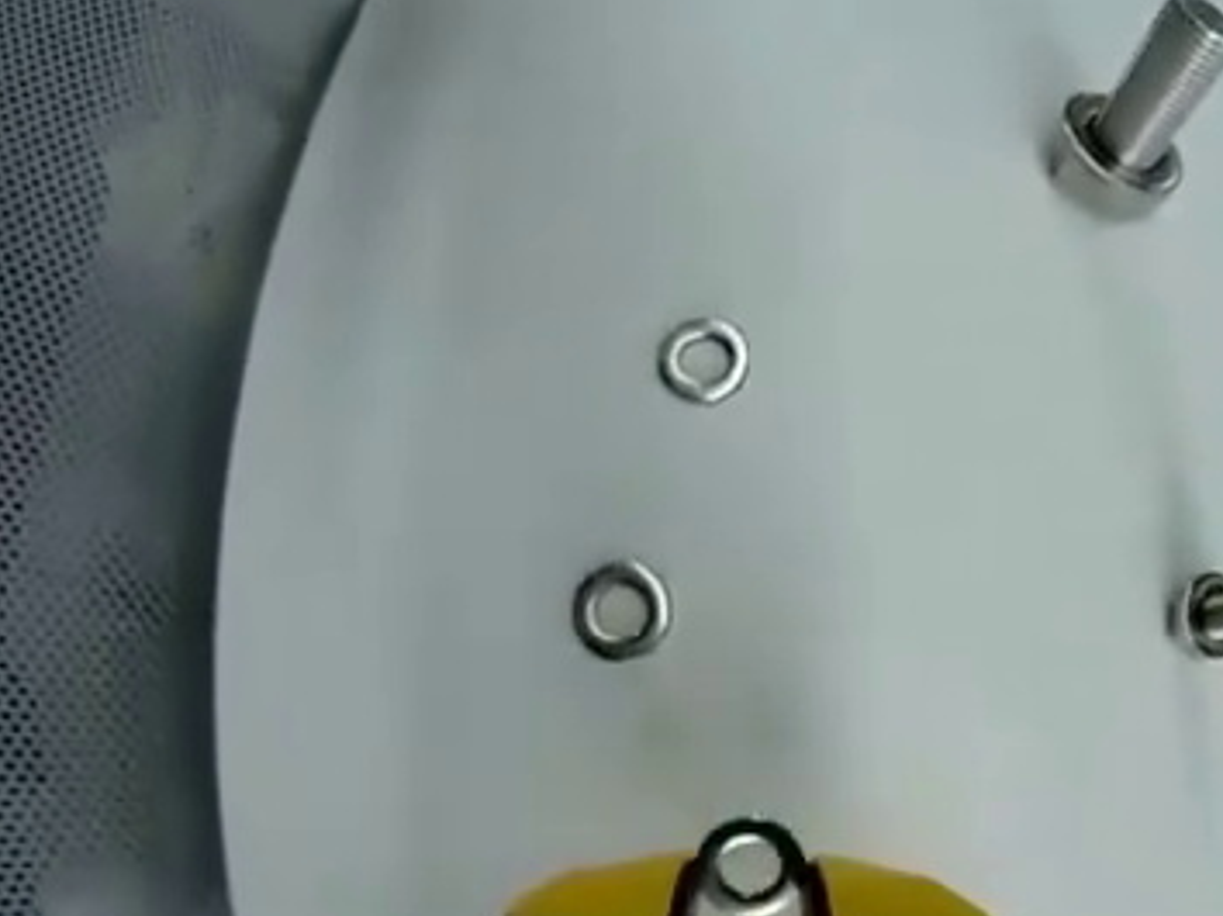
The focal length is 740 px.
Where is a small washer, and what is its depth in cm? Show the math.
Location: (706, 333)
Edges: (661, 361), (747, 361)
Size in pixels = 747 - 661 = 86 px
Real size ≈ 1.8 cm
Distance from the camera = focal length · real size / size in pixels = 740 · 1.8 / 86 = 15.5 cm
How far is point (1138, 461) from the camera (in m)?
0.146
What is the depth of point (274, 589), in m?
0.142
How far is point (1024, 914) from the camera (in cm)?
12.6
